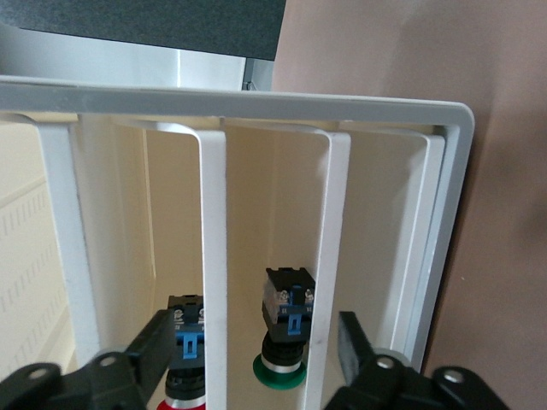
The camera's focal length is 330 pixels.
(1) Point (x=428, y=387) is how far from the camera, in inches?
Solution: Maybe 4.0 in.
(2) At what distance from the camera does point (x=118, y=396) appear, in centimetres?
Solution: Roughly 8.7 cm.
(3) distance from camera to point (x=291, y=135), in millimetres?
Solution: Point (x=291, y=135) sits about 225 mm away.
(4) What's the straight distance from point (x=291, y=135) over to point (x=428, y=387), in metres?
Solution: Looks like 0.166 m.
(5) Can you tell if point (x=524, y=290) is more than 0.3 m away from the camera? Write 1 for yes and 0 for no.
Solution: 0
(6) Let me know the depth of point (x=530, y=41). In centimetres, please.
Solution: 17.3 cm, roughly.
